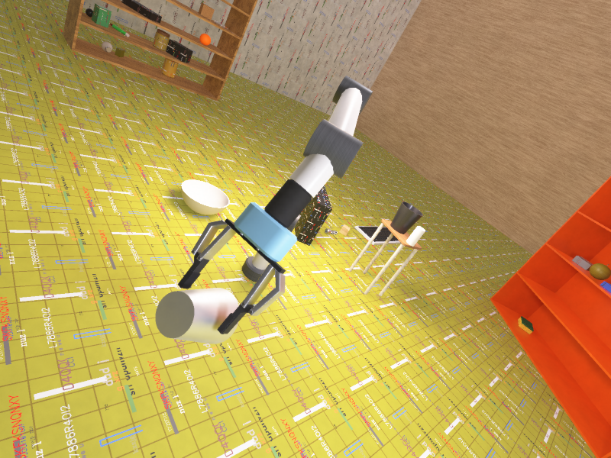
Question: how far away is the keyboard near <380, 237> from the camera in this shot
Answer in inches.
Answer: Its depth is about 65.3 inches.

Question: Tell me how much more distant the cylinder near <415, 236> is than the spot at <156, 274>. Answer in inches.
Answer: 11.6 inches farther.

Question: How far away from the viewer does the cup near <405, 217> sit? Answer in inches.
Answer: Close to 43.3 inches.

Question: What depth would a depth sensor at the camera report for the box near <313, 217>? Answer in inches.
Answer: Looks like 47.2 inches.

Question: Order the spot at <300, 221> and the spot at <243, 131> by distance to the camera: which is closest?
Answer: The nearer one is the spot at <300, 221>.

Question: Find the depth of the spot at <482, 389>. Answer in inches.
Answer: 40.9 inches from the camera.

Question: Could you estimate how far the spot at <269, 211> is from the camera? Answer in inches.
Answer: I'd say 18.2 inches.

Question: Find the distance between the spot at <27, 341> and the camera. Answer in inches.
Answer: It's about 20.7 inches away.

